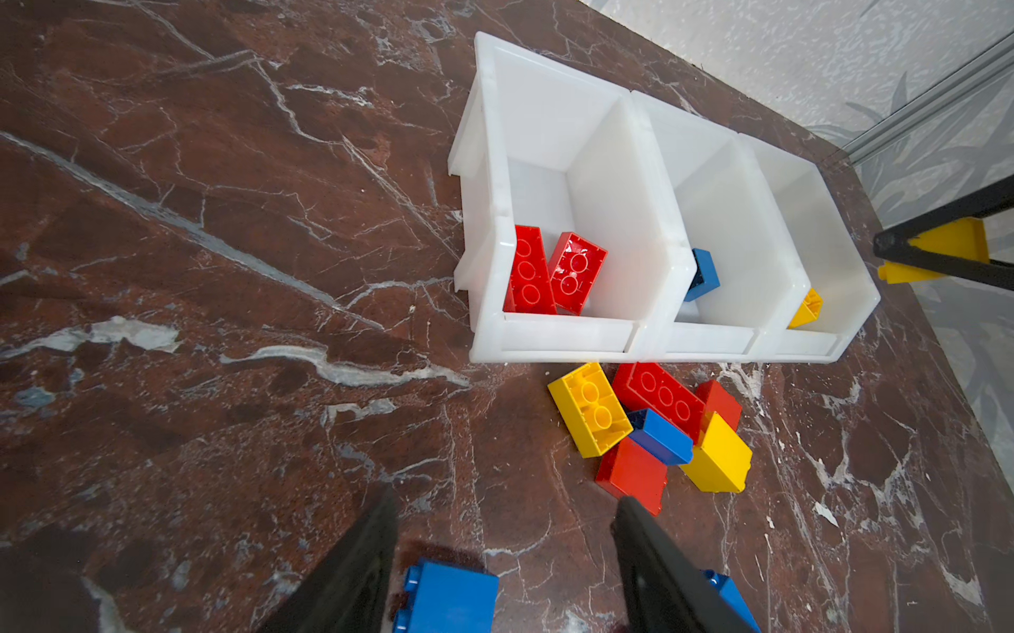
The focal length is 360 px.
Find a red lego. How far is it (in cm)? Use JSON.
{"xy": [631, 473], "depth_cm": 22.5}
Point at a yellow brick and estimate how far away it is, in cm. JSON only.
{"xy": [589, 407], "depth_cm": 23.3}
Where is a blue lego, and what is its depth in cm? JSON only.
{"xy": [452, 596], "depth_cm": 16.5}
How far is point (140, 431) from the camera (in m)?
0.154
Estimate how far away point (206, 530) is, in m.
0.151
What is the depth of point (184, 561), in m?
0.145
